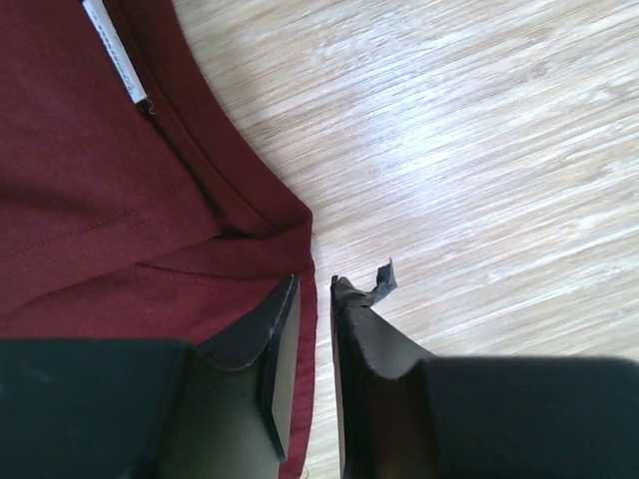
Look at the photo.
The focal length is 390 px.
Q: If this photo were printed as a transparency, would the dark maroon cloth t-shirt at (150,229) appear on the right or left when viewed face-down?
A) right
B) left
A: A)
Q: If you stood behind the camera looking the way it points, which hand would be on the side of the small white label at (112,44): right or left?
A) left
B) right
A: A)
